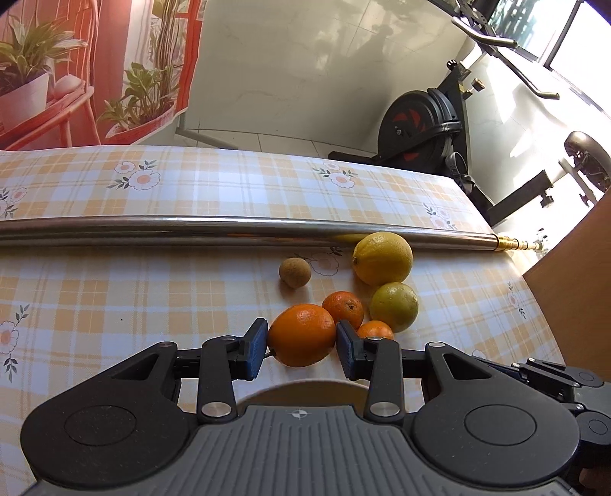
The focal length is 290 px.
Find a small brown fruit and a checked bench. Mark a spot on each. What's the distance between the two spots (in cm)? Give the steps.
Small brown fruit: at (295, 272), depth ~ 25.1 cm
Checked bench: at (115, 298), depth ~ 20.1 cm
Gap in the image plane ~ 15.2 cm
Depth gap = 25.1 - 20.1 = 5.0 cm
Straight-line distance = sqrt(gap in the image plane**2 + depth gap**2) = sqrt(15.2**2 + 5.0**2) = 16.0 cm
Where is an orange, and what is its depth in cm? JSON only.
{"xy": [302, 335], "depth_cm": 13.2}
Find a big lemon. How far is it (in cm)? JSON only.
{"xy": [383, 258], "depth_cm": 26.1}
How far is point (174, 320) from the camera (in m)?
0.210
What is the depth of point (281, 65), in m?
1.062
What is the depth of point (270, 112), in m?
1.244
